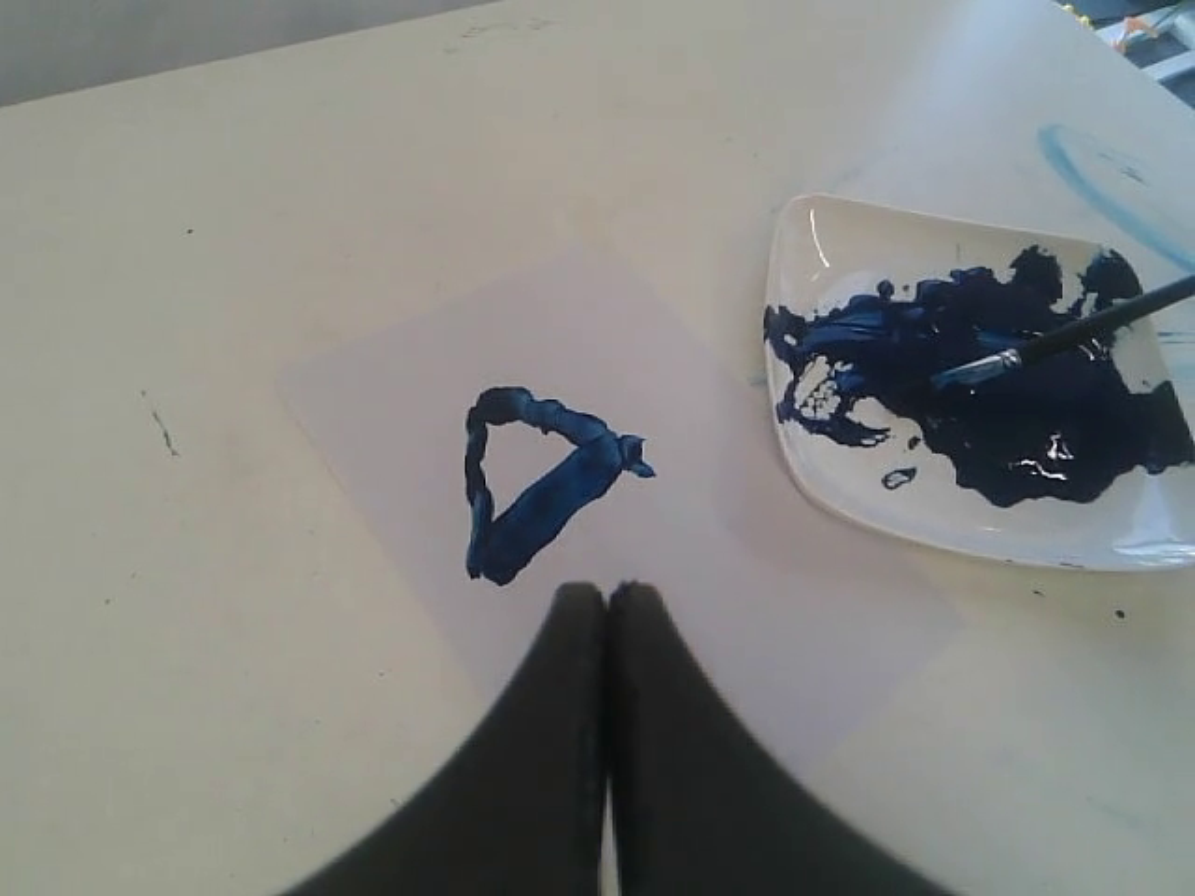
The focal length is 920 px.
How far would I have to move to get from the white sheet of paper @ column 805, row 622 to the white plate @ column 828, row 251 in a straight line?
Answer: around 24.0 centimetres
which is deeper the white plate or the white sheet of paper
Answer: the white plate
